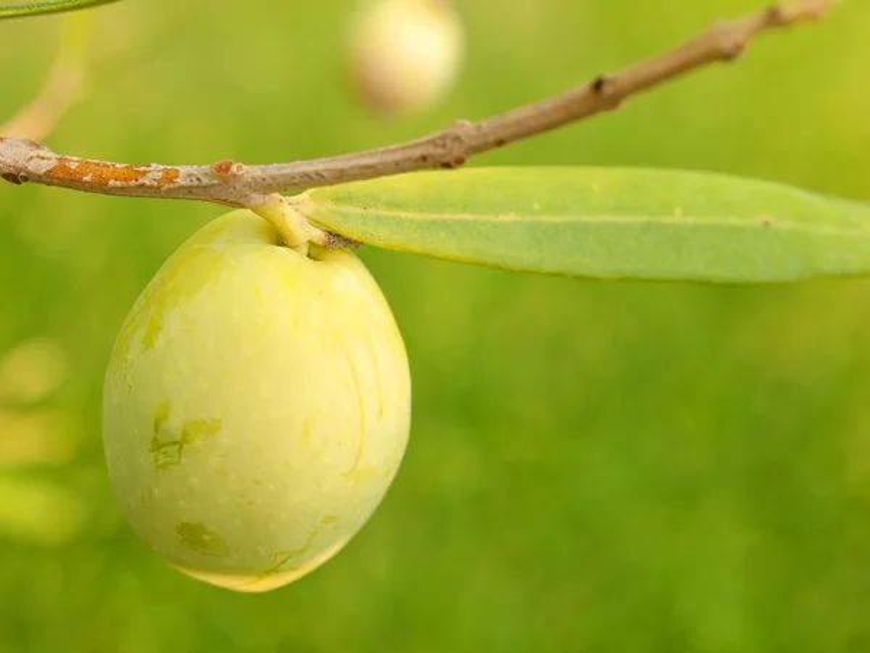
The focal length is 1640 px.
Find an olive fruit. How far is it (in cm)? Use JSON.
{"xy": [254, 405], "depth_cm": 10.3}
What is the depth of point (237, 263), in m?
0.104
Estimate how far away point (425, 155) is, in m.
0.094
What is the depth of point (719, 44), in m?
0.087
